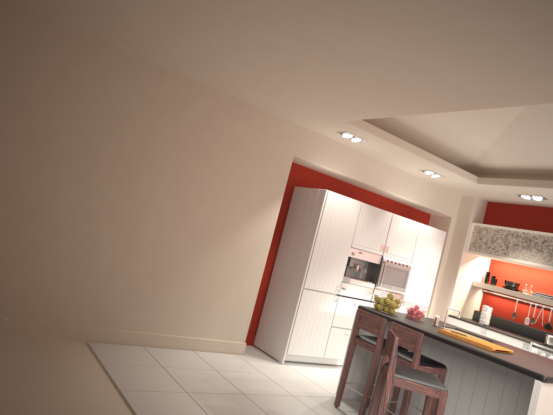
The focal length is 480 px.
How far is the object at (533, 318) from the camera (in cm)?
747.3
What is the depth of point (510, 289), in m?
7.739
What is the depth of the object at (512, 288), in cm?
774.7
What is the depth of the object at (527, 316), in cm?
762.9
